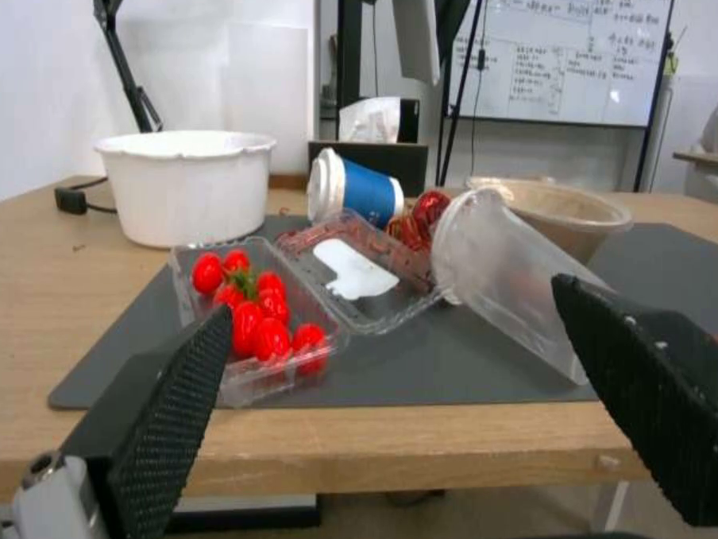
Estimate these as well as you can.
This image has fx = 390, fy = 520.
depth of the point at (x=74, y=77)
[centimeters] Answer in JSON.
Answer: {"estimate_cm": 74.0}
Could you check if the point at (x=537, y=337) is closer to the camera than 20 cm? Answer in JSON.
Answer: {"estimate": false}
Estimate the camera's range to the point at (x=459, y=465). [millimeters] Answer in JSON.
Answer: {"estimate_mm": 221}
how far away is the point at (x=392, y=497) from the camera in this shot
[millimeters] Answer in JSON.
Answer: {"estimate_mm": 1161}
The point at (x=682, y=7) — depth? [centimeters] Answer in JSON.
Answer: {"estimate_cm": 260.4}
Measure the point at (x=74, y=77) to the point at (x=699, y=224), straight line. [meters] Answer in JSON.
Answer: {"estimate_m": 1.140}
